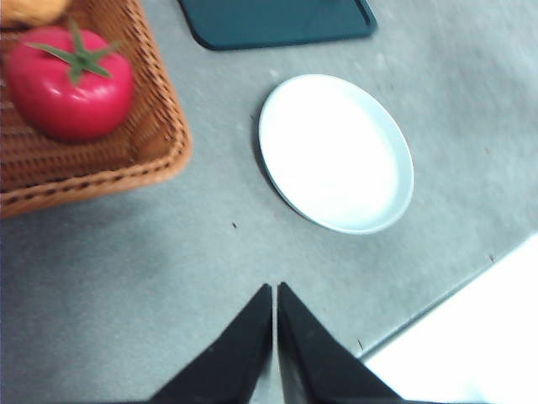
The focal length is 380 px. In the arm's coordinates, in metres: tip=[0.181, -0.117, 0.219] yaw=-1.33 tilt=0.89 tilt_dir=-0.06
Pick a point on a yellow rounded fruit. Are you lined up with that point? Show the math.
Yellow rounded fruit: pixel (19, 13)
Where the gripper would land if lowered straight down: (185, 358)
Error right in the picture ~ -0.160 m
Error up in the picture ~ 0.232 m
Picture right, in the arm's axes = (cos(yaw), sin(yaw)) = (cos(-1.33), sin(-1.33)) = (0.238, -0.971)
Picture up, in the arm's axes = (-sin(yaw), cos(yaw)) = (0.971, 0.238)
Move = error right * picture right + error up * picture up = -0.160 * (0.238, -0.971) + 0.232 * (0.971, 0.238) = (0.187, 0.211) m
Target = tip + move = (0.181, -0.117) + (0.187, 0.211) = (0.368, 0.094) m
Length of the move = sqrt(0.187**2 + 0.211**2) = 0.282 m
Lined up (within 0.02 m)? 0.282 >= 0.02, so no
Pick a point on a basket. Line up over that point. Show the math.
Basket: pixel (45, 172)
Where the gripper would land if lowered straight down: (185, 358)
Error right in the picture ~ -0.122 m
Error up in the picture ~ 0.126 m
Picture right, in the arm's axes = (cos(yaw), sin(yaw)) = (cos(-1.33), sin(-1.33)) = (0.238, -0.971)
Picture up, in the arm's axes = (-sin(yaw), cos(yaw)) = (0.971, 0.238)
Move = error right * picture right + error up * picture up = -0.122 * (0.238, -0.971) + 0.126 * (0.971, 0.238) = (0.093, 0.148) m
Target = tip + move = (0.181, -0.117) + (0.093, 0.148) = (0.274, 0.031) m
Length of the move = sqrt(0.093**2 + 0.148**2) = 0.175 m
Lined up already (within 0.02 m)? 0.175 >= 0.02, so no
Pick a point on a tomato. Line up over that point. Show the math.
Tomato: pixel (68, 80)
Where the gripper would land if lowered straight down: (185, 358)
Error right in the picture ~ -0.106 m
Error up in the picture ~ 0.156 m
Picture right, in the arm's axes = (cos(yaw), sin(yaw)) = (cos(-1.33), sin(-1.33)) = (0.238, -0.971)
Picture up, in the arm's axes = (-sin(yaw), cos(yaw)) = (0.971, 0.238)
Move = error right * picture right + error up * picture up = -0.106 * (0.238, -0.971) + 0.156 * (0.971, 0.238) = (0.126, 0.140) m
Target = tip + move = (0.181, -0.117) + (0.126, 0.140) = (0.307, 0.023) m
Length of the move = sqrt(0.126**2 + 0.140**2) = 0.188 m
Lined up already (within 0.02 m)? 0.188 >= 0.02, so no
